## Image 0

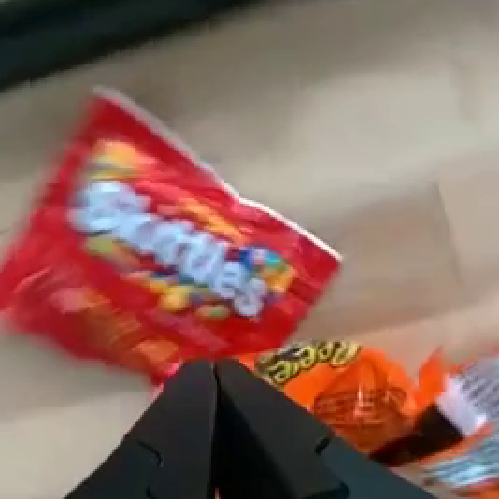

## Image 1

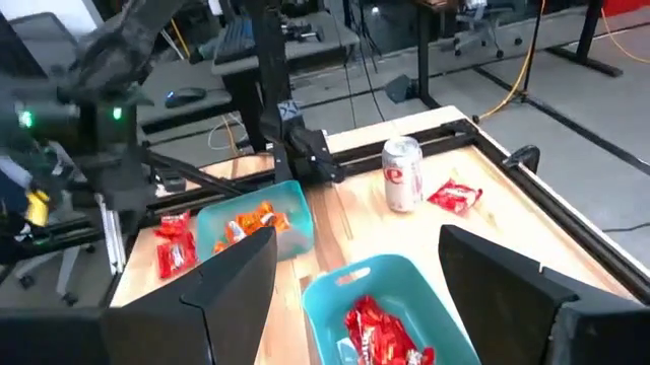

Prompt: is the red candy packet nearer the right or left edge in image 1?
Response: right

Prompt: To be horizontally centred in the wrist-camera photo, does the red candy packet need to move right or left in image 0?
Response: right

